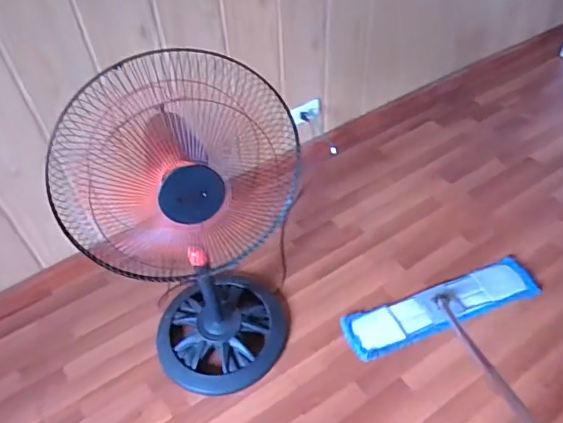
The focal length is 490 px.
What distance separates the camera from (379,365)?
4.526ft

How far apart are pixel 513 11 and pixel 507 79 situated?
285 mm

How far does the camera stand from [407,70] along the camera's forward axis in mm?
1976

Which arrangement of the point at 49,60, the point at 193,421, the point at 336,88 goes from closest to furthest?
the point at 49,60 → the point at 193,421 → the point at 336,88

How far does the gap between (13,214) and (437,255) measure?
1.295 meters

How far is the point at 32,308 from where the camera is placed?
151.6cm

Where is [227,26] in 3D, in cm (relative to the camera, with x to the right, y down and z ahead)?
(-15.2, -51.4, 136.1)

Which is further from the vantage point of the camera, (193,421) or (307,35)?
(307,35)

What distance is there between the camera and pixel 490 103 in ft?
7.008

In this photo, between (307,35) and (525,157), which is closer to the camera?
(307,35)

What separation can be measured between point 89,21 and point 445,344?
126.1 centimetres

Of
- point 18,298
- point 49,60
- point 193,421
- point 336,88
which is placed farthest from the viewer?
point 336,88

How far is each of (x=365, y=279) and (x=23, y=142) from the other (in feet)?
3.471

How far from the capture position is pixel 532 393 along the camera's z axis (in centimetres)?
131.9

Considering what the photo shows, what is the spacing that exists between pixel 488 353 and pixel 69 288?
4.193ft

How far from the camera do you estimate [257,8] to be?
4.575 feet

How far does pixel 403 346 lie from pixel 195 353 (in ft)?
1.945

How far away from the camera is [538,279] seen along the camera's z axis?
4.980ft

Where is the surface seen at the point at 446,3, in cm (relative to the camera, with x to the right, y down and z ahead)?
(66.9, -84.3, 197.6)

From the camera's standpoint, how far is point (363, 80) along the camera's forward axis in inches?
73.53

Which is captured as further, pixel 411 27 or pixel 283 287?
pixel 411 27

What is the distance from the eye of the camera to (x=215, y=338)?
4.569 feet

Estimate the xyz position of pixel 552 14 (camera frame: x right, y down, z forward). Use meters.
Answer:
(1.233, -0.896, 2.220)
